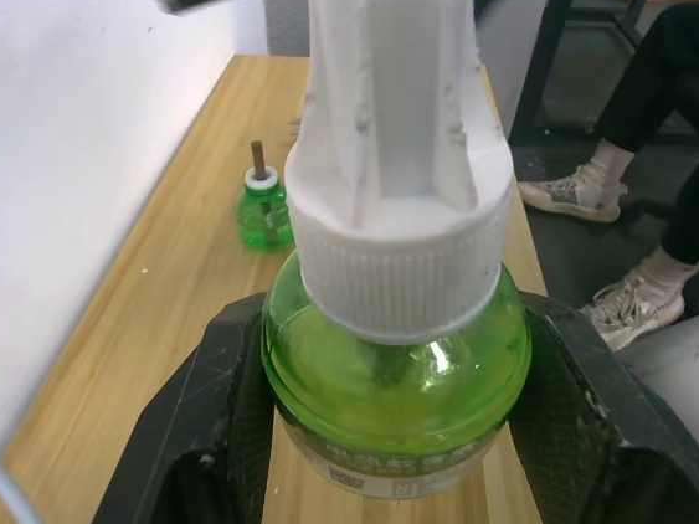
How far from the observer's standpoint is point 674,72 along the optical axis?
3.092ft

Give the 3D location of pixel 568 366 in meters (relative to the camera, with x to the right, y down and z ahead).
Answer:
(0.030, 0.014, 0.067)

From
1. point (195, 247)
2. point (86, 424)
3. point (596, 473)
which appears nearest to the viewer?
point (596, 473)

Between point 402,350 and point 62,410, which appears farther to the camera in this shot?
point 62,410

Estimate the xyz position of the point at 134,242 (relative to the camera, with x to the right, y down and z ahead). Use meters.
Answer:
(-0.161, -0.014, 0.364)

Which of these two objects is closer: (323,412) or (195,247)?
(323,412)

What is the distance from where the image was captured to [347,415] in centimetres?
6.6

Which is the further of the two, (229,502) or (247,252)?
(247,252)

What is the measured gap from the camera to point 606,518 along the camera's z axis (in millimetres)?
62

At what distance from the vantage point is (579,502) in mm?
63

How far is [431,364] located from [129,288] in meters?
0.310

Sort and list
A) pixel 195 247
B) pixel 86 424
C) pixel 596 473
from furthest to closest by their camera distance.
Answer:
1. pixel 195 247
2. pixel 86 424
3. pixel 596 473

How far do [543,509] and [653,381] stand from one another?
0.975 feet

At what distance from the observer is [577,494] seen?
64 millimetres

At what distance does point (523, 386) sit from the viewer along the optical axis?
7.9 cm

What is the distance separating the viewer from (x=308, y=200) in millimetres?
58

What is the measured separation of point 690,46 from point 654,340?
2.870 feet

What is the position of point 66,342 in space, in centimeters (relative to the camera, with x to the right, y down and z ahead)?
(-18.6, 5.2, 31.7)

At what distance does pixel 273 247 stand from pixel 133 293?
0.099 metres

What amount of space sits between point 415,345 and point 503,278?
20 mm

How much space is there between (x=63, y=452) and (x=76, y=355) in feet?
0.211

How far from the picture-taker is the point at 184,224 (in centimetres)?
37.7

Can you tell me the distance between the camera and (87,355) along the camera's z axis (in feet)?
0.948
